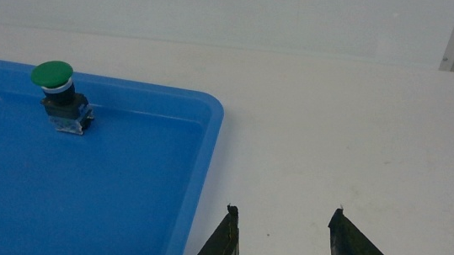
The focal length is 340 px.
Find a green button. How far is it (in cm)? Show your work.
Position in the image: (53, 73)
Endpoints: (31, 74), (72, 74)
Size in pixels = 72 − 31 = 41 px
True size ≈ 3.7 cm
Depth = focal length × true size / size in pixels = 340 × 3.7 / 41 = 30.7 cm
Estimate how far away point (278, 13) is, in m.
0.501
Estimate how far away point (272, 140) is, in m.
0.393
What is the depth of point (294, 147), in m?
0.388
